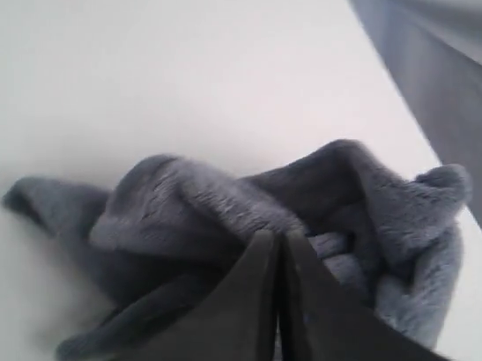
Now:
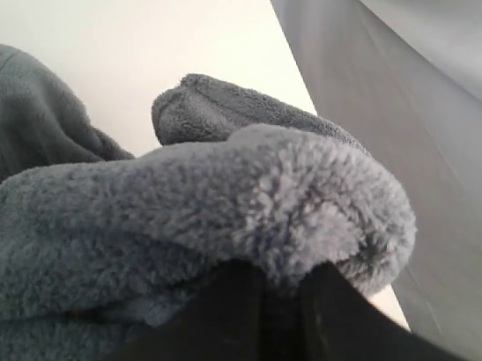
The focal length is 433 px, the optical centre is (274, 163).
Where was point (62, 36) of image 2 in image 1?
[184, 126]
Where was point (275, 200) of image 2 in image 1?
moved
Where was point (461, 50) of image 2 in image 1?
out of view
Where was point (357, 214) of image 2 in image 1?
moved
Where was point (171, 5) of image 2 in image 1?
[287, 80]
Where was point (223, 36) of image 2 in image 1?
[344, 105]
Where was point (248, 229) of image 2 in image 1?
moved
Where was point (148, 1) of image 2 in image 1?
[265, 78]
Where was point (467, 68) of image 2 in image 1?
out of view
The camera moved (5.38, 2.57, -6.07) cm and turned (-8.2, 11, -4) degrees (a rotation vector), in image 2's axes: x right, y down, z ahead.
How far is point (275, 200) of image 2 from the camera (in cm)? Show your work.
Match in image 1: it moved, so can't triangulate
Estimated depth: about 9.4 cm
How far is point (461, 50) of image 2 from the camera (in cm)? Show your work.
Match in image 1: out of view, so can't triangulate
Estimated depth: about 85.5 cm
